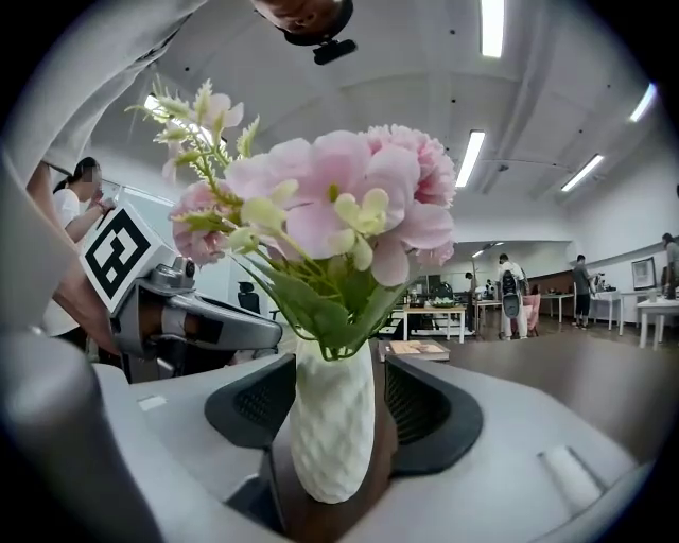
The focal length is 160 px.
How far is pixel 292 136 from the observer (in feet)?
7.287

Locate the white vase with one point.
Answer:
[331, 445]

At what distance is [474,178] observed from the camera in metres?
2.594

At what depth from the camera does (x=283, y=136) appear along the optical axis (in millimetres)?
2192

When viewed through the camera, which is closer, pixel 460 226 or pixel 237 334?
pixel 237 334

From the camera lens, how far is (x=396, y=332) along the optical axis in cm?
296.8

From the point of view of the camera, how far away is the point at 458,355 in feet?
1.524

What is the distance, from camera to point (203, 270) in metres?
2.318

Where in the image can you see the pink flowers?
(329, 202)

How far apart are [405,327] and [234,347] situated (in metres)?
2.666

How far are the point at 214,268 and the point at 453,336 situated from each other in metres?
4.938

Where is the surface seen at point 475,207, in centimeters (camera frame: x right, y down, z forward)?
(318.0, -162.4, 293.7)

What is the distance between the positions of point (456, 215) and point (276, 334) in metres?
4.311

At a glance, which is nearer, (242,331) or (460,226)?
(242,331)

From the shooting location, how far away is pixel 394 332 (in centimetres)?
304.3

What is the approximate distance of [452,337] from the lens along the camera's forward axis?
284.8cm

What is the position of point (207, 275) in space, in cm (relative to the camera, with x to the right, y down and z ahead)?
(-237.7, -1.9, 238.5)

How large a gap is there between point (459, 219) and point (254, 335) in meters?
4.319

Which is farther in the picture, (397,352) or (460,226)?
(460,226)
